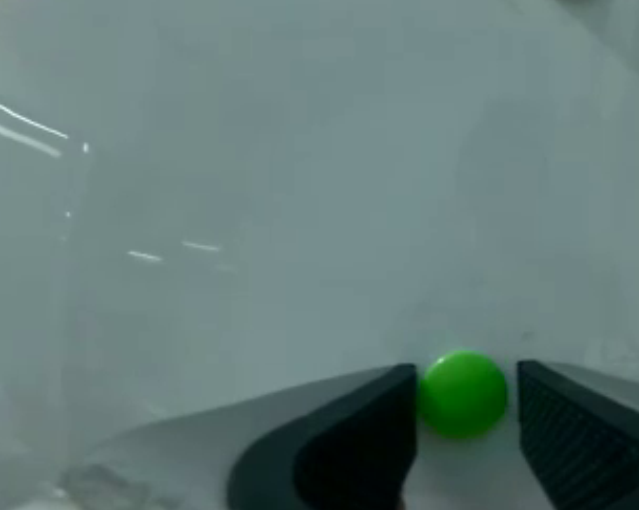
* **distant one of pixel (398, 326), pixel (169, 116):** pixel (169, 116)
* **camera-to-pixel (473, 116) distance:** 0.113 m
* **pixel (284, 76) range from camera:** 0.140 m
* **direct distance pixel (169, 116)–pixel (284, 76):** 0.060 m
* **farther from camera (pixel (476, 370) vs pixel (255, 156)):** pixel (255, 156)
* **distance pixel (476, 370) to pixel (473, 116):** 0.102 m
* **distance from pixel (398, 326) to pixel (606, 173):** 0.109 m
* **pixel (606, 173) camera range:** 0.092 m
